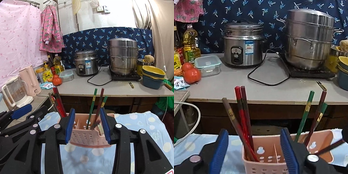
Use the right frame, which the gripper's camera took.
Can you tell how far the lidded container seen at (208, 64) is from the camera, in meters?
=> About 0.727 m
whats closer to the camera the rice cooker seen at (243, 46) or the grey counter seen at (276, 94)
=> The grey counter
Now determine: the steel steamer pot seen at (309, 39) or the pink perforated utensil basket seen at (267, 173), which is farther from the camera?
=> The steel steamer pot
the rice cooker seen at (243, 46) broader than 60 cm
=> No
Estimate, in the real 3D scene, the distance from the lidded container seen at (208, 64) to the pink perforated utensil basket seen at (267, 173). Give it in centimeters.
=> About 63.9 cm
